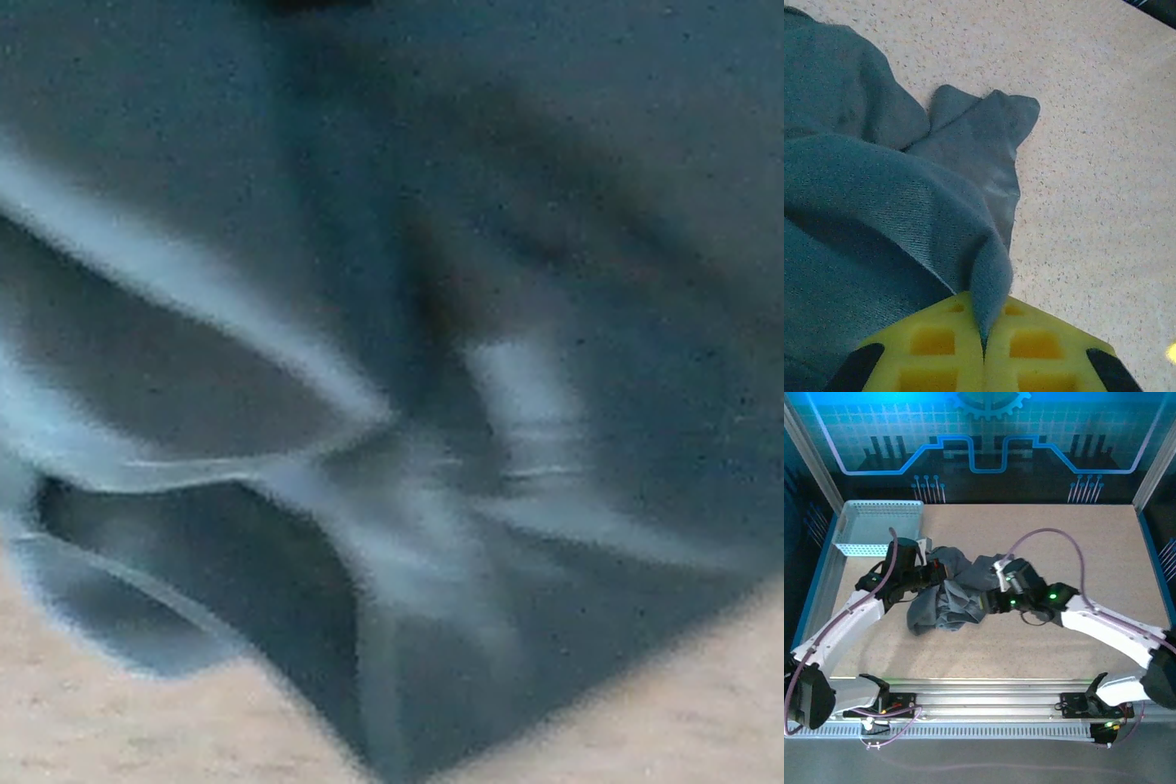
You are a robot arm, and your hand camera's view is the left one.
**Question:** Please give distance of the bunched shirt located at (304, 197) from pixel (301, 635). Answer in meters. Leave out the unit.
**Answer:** 0.099

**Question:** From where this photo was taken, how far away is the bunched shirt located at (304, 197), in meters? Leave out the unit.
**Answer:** 0.204

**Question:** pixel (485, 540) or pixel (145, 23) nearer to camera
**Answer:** pixel (145, 23)

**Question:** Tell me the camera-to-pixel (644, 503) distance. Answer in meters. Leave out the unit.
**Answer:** 0.242

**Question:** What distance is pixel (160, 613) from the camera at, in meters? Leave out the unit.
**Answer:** 0.270

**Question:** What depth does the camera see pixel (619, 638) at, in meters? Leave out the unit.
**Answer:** 0.246

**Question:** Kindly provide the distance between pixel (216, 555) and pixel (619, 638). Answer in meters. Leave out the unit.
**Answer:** 0.088

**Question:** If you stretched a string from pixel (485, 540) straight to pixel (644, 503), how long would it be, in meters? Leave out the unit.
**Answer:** 0.033

